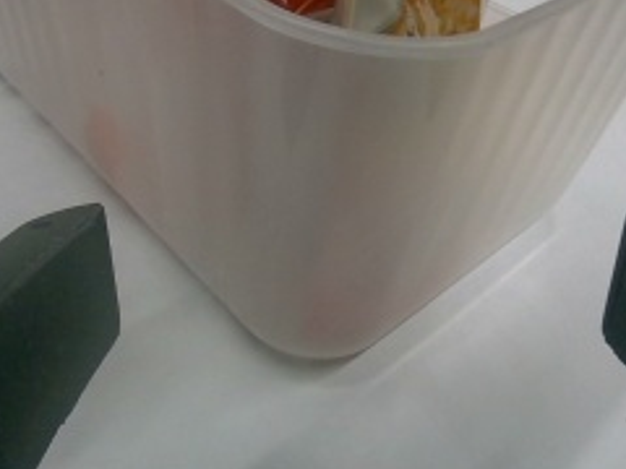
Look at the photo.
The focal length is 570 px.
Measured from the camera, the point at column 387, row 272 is 11.7cm away.
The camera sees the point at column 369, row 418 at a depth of 13.4cm.
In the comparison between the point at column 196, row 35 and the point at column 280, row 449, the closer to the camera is the point at column 196, row 35.
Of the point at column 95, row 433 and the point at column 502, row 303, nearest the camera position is the point at column 95, row 433.
